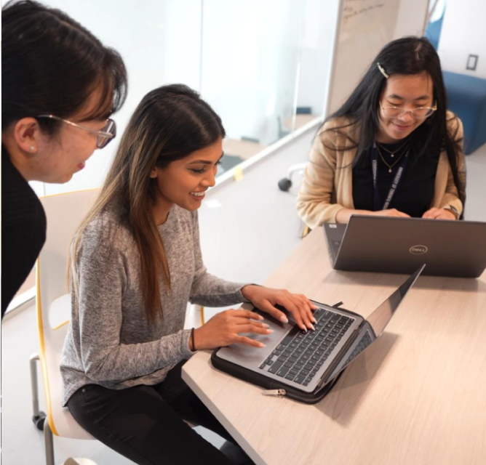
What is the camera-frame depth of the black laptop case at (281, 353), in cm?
112.1
